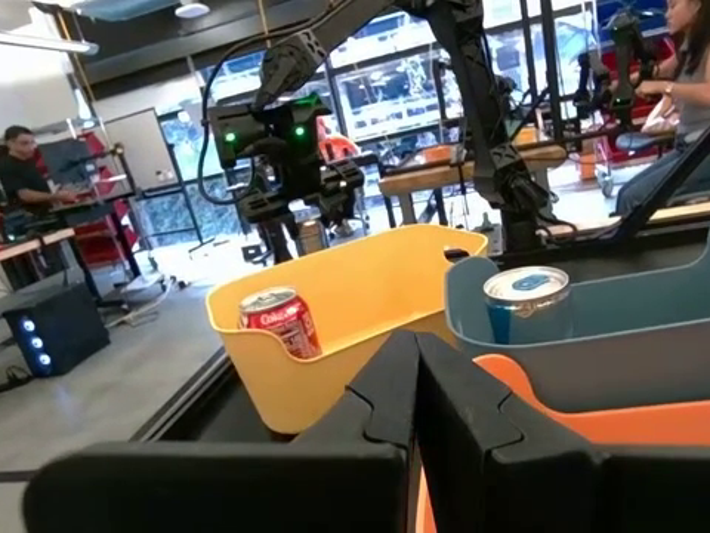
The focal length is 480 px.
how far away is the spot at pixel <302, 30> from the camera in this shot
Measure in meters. around 0.588 m
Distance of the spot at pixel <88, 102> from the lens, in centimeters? around 486.9 cm
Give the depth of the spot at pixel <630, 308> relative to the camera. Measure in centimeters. around 42.0 cm
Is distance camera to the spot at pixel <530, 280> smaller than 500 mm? yes
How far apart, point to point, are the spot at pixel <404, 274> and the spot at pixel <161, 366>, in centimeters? around 255.5 cm
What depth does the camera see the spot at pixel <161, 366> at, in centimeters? around 281.0 cm
